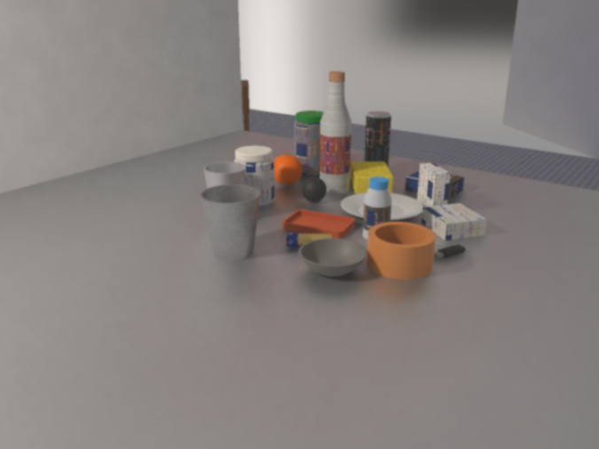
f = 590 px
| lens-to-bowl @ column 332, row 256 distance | 86.4 cm |
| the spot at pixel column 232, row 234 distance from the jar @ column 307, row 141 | 44.0 cm |
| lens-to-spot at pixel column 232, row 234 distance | 84.5 cm |
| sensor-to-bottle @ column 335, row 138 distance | 111.0 cm |
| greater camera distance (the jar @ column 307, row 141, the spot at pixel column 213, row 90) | the spot at pixel column 213, row 90 |
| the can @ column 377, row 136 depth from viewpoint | 122.3 cm |
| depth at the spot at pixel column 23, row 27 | 112.3 cm |
